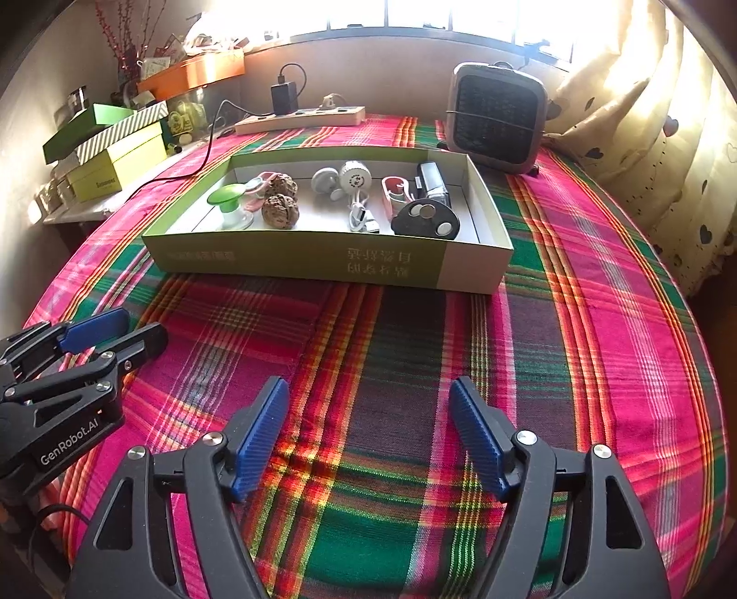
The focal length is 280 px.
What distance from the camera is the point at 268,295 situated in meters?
0.16

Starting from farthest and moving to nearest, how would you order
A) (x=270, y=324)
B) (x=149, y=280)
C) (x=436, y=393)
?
(x=149, y=280)
(x=270, y=324)
(x=436, y=393)

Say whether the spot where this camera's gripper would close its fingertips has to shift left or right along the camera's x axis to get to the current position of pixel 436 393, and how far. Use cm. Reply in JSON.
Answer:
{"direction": "right", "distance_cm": 3.1}

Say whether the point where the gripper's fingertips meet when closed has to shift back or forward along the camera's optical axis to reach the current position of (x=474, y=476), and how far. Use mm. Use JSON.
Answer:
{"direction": "back", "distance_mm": 33}

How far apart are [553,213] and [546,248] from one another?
0.08m

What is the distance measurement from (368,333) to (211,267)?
0.11 m

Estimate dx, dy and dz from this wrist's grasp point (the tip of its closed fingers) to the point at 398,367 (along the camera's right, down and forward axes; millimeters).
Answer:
(14, -9, 3)

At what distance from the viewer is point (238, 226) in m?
0.20

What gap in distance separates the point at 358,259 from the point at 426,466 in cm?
10.6

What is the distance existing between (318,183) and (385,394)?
18.1cm

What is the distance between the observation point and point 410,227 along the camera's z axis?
0.18 meters

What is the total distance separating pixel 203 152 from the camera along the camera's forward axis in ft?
1.30

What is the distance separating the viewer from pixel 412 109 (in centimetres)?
51.8

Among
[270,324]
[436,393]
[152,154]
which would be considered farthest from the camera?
[152,154]

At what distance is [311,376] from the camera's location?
129 mm

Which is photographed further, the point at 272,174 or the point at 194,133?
the point at 194,133

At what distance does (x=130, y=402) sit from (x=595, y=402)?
258 mm

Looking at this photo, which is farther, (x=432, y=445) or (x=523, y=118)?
(x=523, y=118)

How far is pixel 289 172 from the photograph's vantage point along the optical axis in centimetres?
25.4

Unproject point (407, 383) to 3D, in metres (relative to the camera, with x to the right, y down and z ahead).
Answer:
(0.019, 0.034, 0.126)

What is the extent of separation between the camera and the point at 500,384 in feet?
0.41

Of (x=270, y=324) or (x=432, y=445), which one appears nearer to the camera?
(x=432, y=445)

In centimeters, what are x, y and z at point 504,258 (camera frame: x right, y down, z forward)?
(7.3, -2.7, 13.6)

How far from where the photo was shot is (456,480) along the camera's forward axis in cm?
9.6

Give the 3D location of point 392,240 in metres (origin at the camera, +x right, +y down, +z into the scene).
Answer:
(0.013, -0.034, 0.137)

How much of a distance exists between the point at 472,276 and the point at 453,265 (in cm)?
1.4

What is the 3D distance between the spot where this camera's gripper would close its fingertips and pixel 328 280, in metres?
0.07
